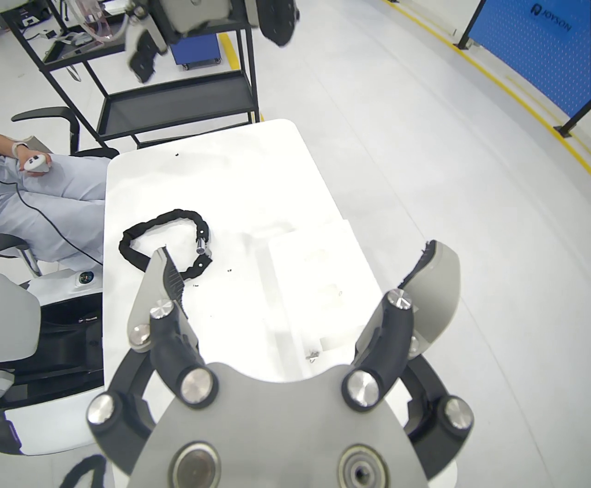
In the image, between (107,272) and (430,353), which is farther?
(430,353)

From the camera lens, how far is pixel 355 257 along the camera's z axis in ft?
1.623

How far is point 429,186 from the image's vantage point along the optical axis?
1.413m

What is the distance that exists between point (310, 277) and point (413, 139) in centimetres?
165.6

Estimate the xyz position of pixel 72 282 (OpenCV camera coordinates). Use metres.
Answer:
(-0.747, 0.149, 0.726)

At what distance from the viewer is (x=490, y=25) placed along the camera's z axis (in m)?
1.931

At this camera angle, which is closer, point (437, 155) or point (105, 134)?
point (105, 134)

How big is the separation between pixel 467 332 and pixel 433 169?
1052 mm

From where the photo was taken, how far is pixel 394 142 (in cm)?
157.7

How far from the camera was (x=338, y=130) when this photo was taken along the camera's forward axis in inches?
63.11

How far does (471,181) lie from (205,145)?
1.700 meters

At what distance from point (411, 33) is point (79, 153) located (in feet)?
11.652

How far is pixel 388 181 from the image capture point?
1.418 metres

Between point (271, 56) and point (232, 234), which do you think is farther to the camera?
point (271, 56)

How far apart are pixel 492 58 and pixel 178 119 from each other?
3344 mm

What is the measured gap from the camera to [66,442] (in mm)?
549

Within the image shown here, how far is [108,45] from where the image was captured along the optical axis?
0.716 m

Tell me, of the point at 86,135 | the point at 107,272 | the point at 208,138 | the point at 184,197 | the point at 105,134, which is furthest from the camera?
the point at 86,135

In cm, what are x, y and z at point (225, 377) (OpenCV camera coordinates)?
(-1.8, 3.9, 6.1)

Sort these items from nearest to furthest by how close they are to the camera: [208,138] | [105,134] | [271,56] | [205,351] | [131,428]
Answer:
[131,428] < [205,351] < [208,138] < [105,134] < [271,56]

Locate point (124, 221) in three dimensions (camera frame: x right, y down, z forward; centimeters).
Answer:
(-42.6, -4.4, 56.1)

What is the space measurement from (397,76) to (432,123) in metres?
0.686

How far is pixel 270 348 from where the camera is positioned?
446 mm
